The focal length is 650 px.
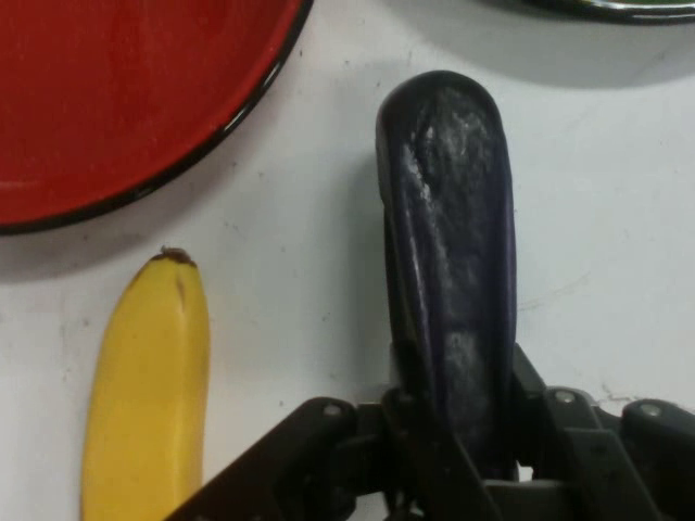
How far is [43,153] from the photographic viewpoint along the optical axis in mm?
241

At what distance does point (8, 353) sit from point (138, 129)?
95mm

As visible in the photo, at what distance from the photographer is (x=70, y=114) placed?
0.794ft

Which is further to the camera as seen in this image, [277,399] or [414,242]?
[277,399]

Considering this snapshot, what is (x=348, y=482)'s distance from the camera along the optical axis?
0.432ft

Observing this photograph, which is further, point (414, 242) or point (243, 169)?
point (243, 169)

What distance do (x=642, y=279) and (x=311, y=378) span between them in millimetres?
120

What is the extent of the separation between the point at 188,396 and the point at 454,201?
113 mm

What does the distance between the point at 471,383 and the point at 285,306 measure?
98 mm

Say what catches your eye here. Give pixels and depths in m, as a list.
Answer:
- eggplant (451, 250): 0.159 m

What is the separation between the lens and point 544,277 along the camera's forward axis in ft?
0.758

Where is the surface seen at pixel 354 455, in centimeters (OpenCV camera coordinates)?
(0.1, 3.9, 13.0)

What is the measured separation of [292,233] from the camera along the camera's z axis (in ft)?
0.783

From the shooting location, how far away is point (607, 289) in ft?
0.752

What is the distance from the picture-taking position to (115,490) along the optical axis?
214 millimetres

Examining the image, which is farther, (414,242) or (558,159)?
(558,159)

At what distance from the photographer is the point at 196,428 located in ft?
0.722

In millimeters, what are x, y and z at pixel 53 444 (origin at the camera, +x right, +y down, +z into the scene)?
(-106, 67, 239)
